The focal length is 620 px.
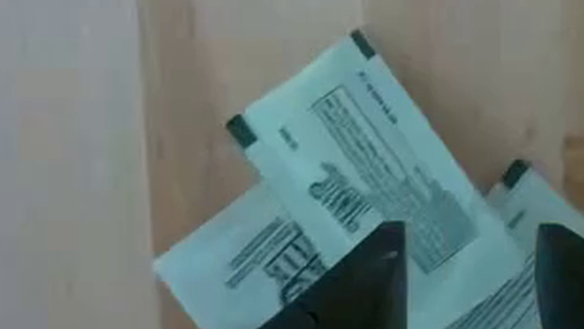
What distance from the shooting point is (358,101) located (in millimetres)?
129

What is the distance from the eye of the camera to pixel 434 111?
5.16 inches

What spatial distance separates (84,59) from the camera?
0.442 feet

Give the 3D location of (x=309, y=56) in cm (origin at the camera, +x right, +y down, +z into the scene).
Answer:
(0.4, -2.3, 13.2)

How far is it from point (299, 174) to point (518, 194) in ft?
0.16

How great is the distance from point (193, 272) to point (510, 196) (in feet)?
0.23

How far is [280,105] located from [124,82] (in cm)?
3.2

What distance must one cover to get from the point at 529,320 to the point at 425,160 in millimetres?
44

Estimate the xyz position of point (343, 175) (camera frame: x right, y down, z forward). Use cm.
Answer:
(1.1, 0.2, 12.9)

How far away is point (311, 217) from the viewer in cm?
13.0

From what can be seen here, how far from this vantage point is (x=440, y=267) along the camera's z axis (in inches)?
4.98

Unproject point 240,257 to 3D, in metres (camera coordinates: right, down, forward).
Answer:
(-0.010, 0.019, 0.132)

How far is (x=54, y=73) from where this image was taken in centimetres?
13.5

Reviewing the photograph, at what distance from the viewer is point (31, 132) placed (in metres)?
0.14

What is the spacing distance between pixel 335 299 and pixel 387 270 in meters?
0.01

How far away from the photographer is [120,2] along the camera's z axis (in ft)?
0.44

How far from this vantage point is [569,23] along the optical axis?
0.414 ft
